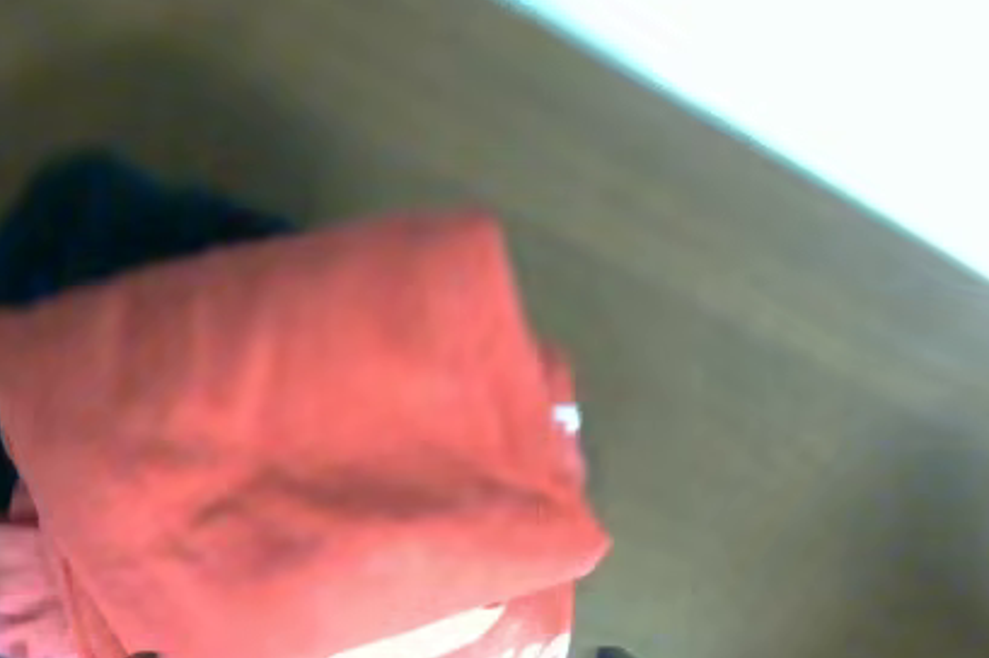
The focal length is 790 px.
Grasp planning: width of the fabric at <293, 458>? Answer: ~0.226 m
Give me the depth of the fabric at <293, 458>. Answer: ~0.305 m
